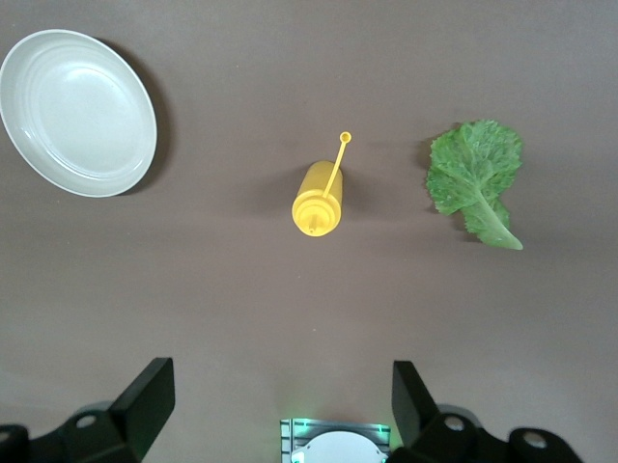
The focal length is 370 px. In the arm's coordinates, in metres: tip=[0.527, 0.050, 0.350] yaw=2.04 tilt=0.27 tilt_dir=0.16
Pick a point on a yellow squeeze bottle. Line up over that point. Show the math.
Yellow squeeze bottle: at (316, 207)
Where the gripper would land: (315, 220)
Gap right in the picture: about 0.001 m
Gap up in the picture: about 0.012 m
Picture right, in the arm's axes = (cos(yaw), sin(yaw)) = (cos(2.04), sin(2.04)) = (-0.452, 0.892)
Picture up, in the arm's axes = (-sin(yaw), cos(yaw)) = (-0.892, -0.452)
Move = gap right * picture right + gap up * picture up = 0.001 * (-0.452, 0.892) + 0.012 * (-0.892, -0.452) = (-0.011, -0.005) m
Goal = tip + move = (0.527, 0.050) + (-0.011, -0.005) = (0.516, 0.045) m
Distance to move = sqrt((-0.011)^2 + (-0.005)^2) = 0.012 m
Lined up before the move (within 0.02 m)? 0.012 < 0.02, so yes
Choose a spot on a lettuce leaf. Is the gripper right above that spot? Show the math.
Lettuce leaf: at (475, 156)
Where the gripper would land: (315, 220)
Gap right in the picture: about 0.184 m
Gap up in the picture: about 0.038 m
Picture right, in the arm's axes = (cos(yaw), sin(yaw)) = (cos(2.04), sin(2.04)) = (-0.452, 0.892)
Picture up, in the arm's axes = (-sin(yaw), cos(yaw)) = (-0.892, -0.452)
Move = gap right * picture right + gap up * picture up = 0.184 * (-0.452, 0.892) + 0.038 * (-0.892, -0.452) = (-0.117, 0.147) m
Goal = tip + move = (0.527, 0.050) + (-0.117, 0.147) = (0.410, 0.197) m
Distance to move = sqrt((-0.117)^2 + 0.147^2) = 0.188 m
Lined up (within 0.02 m)? 0.188 >= 0.02, so no
